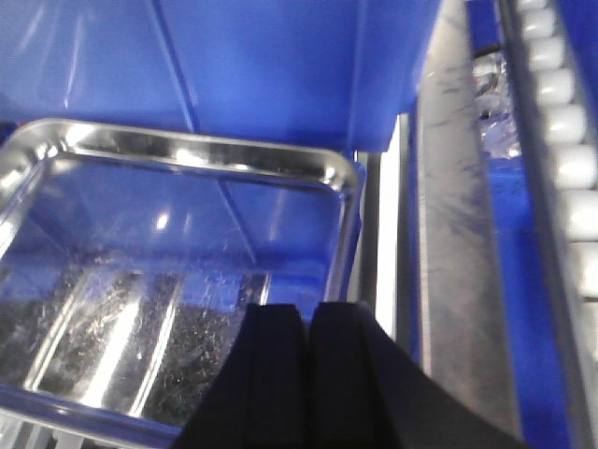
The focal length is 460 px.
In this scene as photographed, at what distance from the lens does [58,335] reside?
0.276 metres

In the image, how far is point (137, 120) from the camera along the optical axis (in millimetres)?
316

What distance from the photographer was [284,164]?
0.300 meters

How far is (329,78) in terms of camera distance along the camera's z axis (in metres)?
0.260

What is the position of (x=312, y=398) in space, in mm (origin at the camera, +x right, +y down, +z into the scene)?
(2, 34, 84)

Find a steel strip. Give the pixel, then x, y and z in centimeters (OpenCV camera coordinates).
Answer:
[458,235], at (8.4, 1.3, 24.7)

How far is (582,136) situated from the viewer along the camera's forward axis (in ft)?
1.019

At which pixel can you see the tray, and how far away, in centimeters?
(169,271), 32.2 centimeters

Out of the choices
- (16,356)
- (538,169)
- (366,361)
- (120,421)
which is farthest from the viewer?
(538,169)

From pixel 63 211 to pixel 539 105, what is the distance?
0.346 meters

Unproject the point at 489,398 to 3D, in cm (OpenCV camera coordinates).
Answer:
(8.3, 8.3, 20.4)

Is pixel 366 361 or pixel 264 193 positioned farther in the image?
pixel 264 193

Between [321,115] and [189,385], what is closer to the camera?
[189,385]

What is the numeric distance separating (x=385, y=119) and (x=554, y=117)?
0.130 m

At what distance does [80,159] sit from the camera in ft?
1.095

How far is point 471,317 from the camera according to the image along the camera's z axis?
8.81 inches

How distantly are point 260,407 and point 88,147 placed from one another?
306mm

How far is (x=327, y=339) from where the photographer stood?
0.099m

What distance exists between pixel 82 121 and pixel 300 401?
0.304 meters
